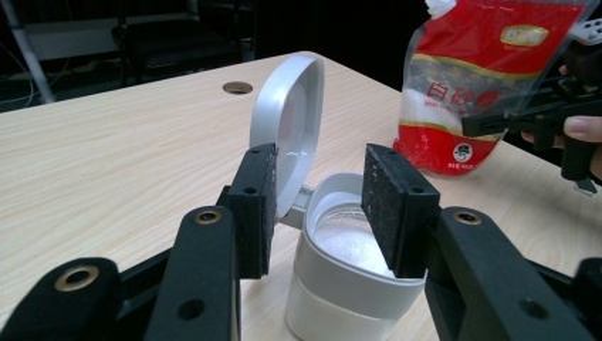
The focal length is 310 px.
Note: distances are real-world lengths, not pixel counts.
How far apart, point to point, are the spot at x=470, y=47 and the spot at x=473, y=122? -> 3.2 inches
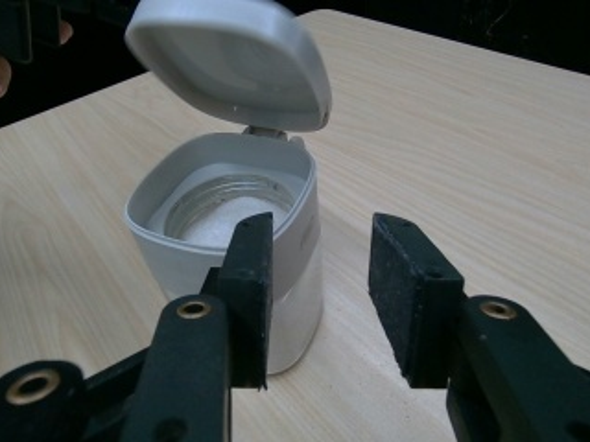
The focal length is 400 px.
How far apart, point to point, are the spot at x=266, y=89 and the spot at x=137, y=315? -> 6.3 inches
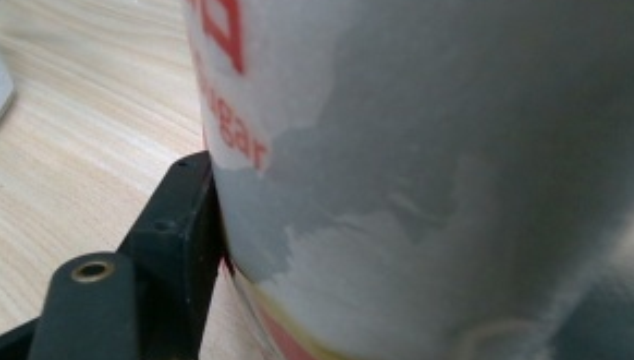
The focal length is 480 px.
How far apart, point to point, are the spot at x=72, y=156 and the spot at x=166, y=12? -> 4.3 inches
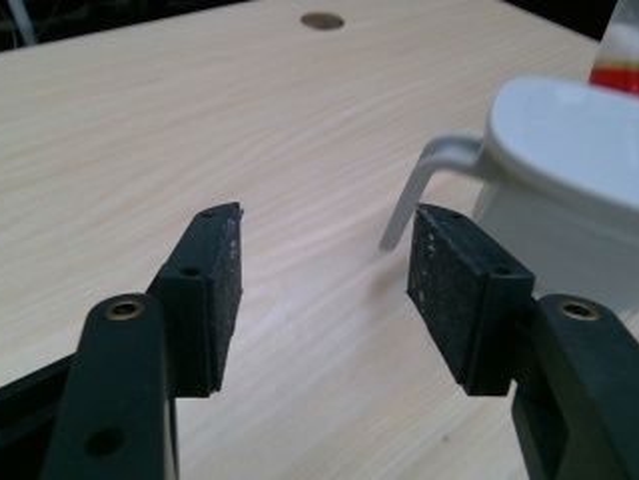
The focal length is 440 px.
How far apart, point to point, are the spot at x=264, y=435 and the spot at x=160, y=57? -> 14.0 inches
